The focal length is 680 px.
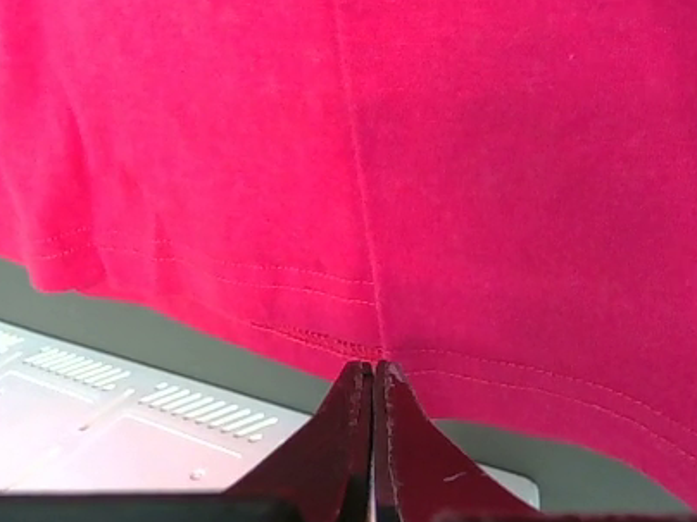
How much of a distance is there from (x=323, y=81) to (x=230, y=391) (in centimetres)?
13.7

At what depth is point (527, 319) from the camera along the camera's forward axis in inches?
6.43

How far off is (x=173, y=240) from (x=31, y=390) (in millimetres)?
115

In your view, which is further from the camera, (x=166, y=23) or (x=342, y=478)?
(x=166, y=23)

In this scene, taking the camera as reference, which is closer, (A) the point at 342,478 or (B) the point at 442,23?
(A) the point at 342,478

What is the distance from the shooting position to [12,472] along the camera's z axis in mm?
239

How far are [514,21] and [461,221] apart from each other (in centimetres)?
4.8

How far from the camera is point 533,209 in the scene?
0.149 metres

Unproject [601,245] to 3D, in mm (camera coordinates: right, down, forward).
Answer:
(55, -3, 144)

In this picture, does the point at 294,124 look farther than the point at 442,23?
Yes

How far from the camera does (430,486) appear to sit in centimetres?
8.0

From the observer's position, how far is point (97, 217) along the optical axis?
0.246m

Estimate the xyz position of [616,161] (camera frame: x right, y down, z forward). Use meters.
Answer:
(0.054, -0.020, 0.134)

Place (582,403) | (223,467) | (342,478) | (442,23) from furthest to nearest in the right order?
1. (223,467)
2. (582,403)
3. (442,23)
4. (342,478)

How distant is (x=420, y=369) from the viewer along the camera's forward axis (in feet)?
0.603

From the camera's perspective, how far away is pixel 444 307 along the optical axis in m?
0.176

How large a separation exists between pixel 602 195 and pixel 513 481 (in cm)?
9.5

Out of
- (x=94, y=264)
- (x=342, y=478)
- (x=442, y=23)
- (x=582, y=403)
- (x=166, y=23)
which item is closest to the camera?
(x=342, y=478)

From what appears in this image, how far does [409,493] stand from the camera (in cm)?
7.8

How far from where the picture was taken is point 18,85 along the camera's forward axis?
229 mm

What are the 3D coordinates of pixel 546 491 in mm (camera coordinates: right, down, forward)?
(58, 68, 192)

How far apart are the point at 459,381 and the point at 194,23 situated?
0.118 metres
